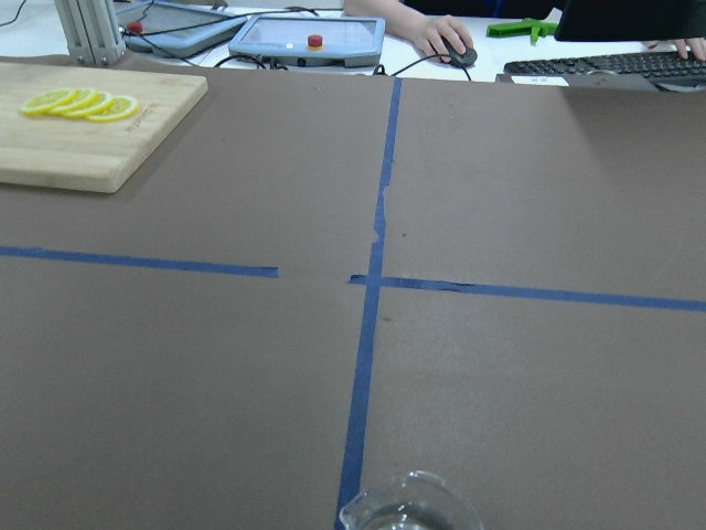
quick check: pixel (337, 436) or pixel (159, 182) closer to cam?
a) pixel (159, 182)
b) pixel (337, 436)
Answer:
b) pixel (337, 436)
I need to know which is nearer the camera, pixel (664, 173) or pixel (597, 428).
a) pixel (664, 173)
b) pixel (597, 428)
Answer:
b) pixel (597, 428)
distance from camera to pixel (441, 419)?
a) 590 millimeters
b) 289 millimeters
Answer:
b) 289 millimeters
